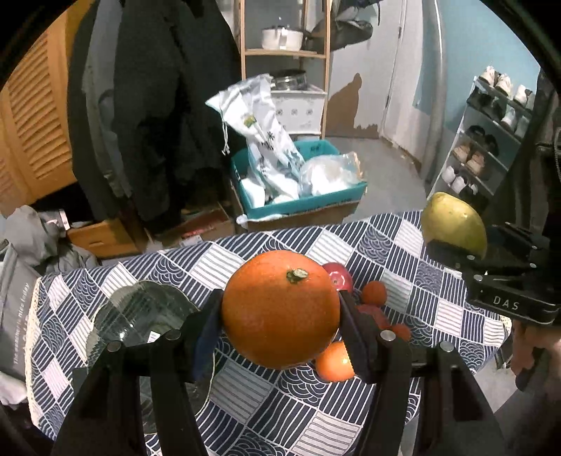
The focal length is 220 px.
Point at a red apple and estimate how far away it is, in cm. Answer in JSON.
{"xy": [339, 277], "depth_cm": 30.6}
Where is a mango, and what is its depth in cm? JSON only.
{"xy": [452, 218], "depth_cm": 13.9}
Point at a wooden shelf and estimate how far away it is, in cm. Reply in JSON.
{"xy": [283, 53], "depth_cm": 50.7}
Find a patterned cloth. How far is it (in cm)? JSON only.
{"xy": [413, 253], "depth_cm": 41.3}
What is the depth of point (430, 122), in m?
1.070
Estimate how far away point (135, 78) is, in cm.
28.3
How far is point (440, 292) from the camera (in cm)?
35.1
